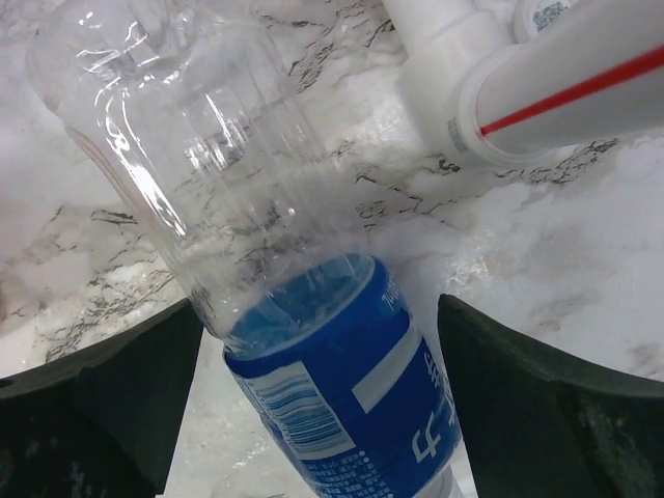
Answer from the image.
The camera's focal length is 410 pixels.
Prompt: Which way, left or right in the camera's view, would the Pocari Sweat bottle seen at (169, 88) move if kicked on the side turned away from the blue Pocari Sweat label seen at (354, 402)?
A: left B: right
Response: B

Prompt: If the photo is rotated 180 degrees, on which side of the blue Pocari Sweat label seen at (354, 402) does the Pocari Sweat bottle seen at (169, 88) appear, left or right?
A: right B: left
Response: A

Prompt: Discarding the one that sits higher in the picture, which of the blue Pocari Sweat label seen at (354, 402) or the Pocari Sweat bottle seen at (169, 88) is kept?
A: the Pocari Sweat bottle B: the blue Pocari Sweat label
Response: B

